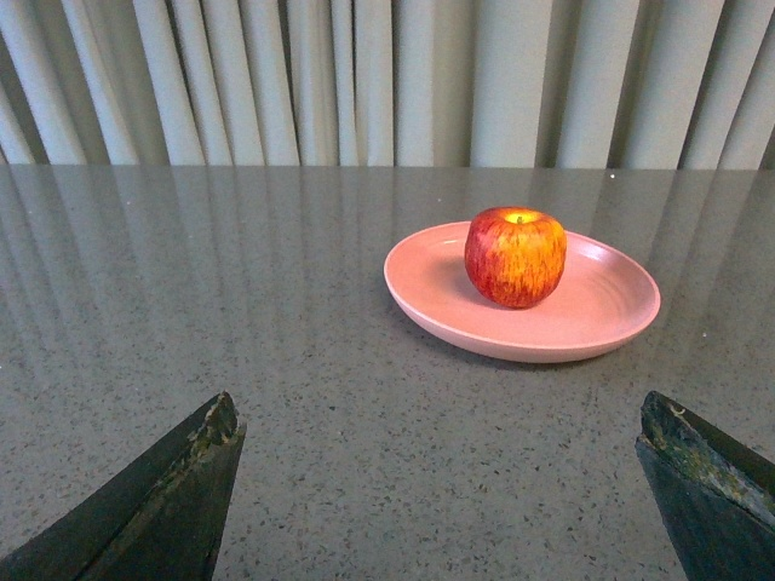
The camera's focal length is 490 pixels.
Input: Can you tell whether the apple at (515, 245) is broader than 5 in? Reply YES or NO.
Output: NO
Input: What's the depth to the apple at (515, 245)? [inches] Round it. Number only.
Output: 12
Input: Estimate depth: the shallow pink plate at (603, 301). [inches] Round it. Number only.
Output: 14
